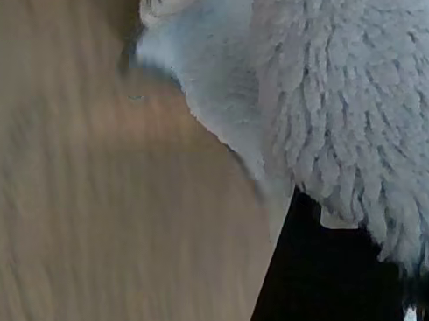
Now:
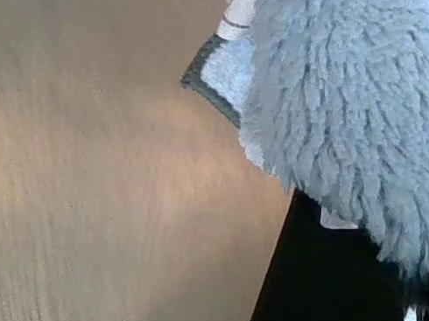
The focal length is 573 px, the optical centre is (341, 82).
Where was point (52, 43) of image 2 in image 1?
out of view
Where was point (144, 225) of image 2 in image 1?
out of view
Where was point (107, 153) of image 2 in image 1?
out of view
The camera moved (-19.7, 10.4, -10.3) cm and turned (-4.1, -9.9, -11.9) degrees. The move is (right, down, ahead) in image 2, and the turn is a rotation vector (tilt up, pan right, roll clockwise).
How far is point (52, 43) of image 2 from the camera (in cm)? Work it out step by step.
Same point in image 1: out of view, so can't triangulate
Depth ≈ 30.9 cm
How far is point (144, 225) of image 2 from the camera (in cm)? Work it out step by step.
Same point in image 1: out of view, so can't triangulate
Depth ≈ 37.9 cm
